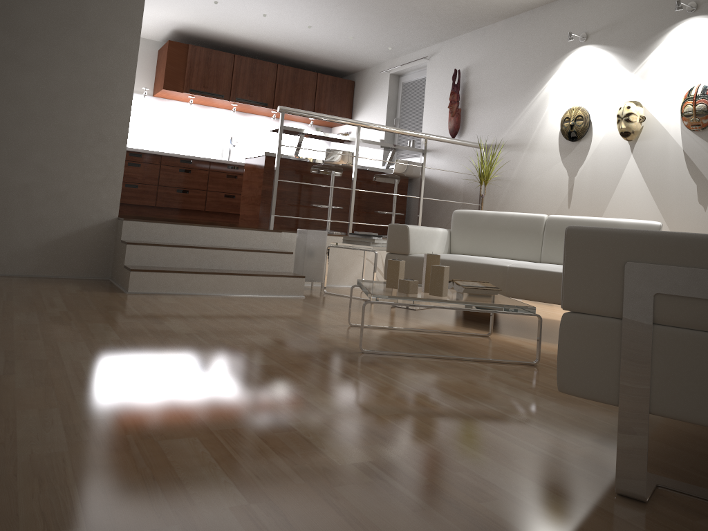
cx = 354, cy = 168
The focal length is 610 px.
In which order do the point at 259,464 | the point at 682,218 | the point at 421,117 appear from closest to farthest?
the point at 259,464
the point at 682,218
the point at 421,117

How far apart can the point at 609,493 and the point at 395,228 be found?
288cm

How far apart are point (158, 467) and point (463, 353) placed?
5.82 ft

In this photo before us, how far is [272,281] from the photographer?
4.23 metres

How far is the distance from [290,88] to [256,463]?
7.35m

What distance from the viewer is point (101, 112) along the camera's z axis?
4424 mm

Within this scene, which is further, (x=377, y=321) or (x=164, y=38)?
(x=164, y=38)

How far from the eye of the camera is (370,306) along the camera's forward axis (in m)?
4.15

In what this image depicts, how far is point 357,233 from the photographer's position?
4739 millimetres

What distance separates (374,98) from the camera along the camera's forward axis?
8400 mm

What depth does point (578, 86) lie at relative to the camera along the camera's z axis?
532cm

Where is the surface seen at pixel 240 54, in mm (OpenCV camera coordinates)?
(-1595, -1604, 8493)

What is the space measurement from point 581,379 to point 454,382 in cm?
89

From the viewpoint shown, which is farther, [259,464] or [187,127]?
[187,127]

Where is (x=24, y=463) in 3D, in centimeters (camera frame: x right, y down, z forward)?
(-66, 59, 121)

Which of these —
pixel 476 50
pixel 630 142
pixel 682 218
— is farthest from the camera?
pixel 476 50

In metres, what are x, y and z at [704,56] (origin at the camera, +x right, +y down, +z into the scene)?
(2.53, -0.81, 4.36)

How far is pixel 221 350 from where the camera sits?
2385 mm

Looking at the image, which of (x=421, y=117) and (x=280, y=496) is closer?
(x=280, y=496)

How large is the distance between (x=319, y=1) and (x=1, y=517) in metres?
5.69

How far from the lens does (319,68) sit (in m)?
8.91

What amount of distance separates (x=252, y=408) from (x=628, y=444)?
0.96 meters

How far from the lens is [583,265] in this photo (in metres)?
1.41
